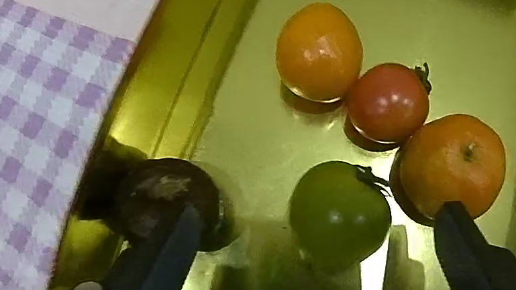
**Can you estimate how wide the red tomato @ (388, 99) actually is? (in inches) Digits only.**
1.3

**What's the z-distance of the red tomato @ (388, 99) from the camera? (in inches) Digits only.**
6.0

